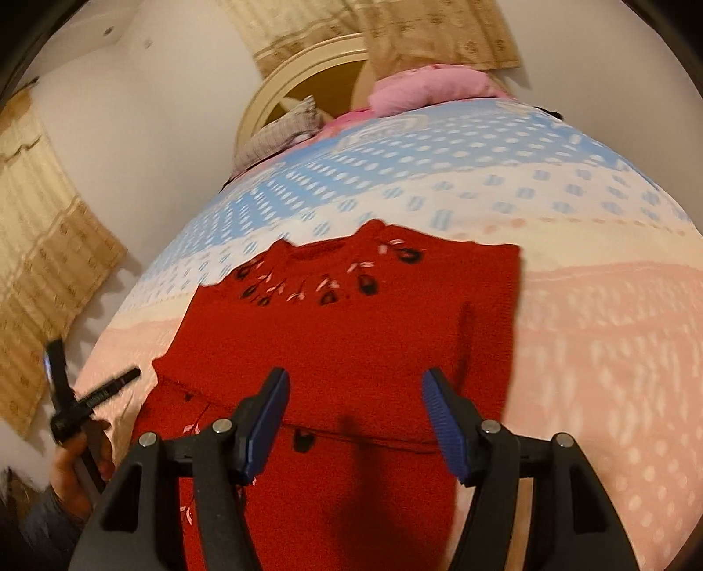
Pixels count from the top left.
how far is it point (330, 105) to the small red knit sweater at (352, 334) Around 161.1 centimeters.
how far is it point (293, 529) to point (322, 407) Around 8.4 centimeters.
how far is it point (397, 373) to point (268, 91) Around 182.9 centimeters.
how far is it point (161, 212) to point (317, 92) Around 142.2 centimeters.
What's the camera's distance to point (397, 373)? Around 16.2 centimeters.
